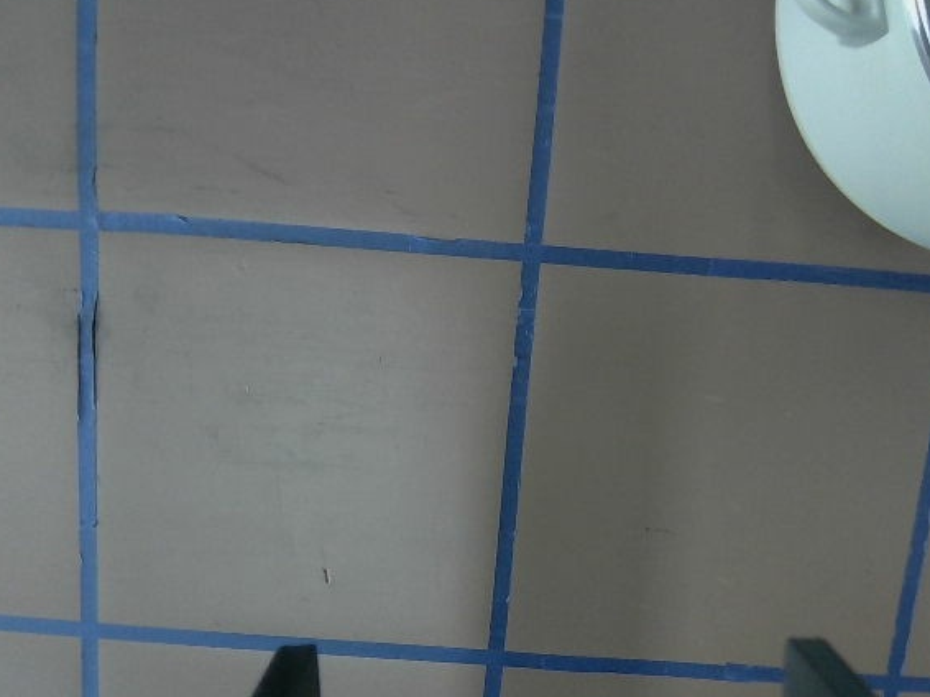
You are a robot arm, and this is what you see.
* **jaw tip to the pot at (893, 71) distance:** 26.7 cm
